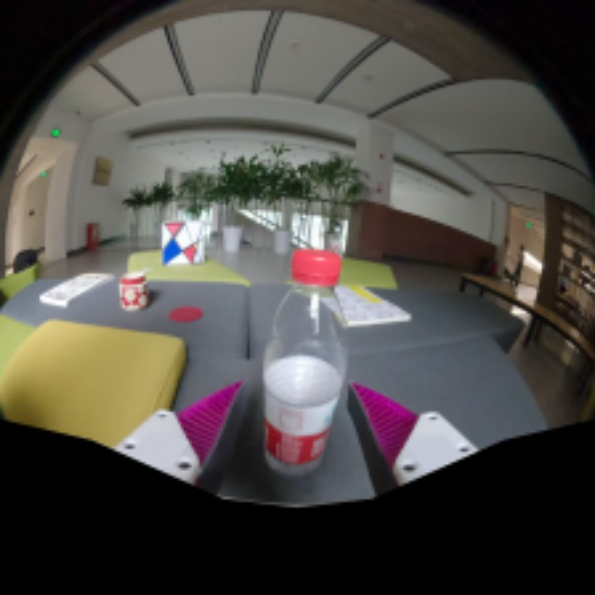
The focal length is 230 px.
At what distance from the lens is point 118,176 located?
4.00 meters

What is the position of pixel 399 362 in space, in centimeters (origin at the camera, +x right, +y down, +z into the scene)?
(21.4, 13.8, 44.2)

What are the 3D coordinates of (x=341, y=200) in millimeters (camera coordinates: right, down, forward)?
(831, -1844, 4142)

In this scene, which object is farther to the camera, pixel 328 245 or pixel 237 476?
pixel 328 245

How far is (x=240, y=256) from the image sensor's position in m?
3.56

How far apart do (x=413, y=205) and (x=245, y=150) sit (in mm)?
6777

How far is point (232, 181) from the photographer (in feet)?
10.90

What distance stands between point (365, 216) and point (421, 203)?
18.632 feet

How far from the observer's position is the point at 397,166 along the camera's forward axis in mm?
5705

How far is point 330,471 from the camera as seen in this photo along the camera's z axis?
0.20 metres

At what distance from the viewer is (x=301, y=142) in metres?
5.29

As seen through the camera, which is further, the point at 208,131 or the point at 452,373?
the point at 208,131

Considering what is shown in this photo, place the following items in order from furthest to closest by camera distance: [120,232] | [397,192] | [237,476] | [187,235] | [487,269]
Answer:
[397,192], [487,269], [120,232], [187,235], [237,476]

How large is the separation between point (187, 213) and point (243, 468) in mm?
6457

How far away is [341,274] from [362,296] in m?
0.38

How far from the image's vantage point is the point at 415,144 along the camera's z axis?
4074 millimetres

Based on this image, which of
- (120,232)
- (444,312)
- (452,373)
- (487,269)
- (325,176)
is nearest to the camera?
(452,373)

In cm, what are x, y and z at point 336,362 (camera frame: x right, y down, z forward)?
(2.7, 4.7, 16.2)

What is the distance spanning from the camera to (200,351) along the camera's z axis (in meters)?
0.41

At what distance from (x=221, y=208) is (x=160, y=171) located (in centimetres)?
469.8

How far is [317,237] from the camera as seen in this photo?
565.6 centimetres

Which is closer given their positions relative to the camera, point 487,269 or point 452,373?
point 452,373

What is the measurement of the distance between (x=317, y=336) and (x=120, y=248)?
5348 millimetres
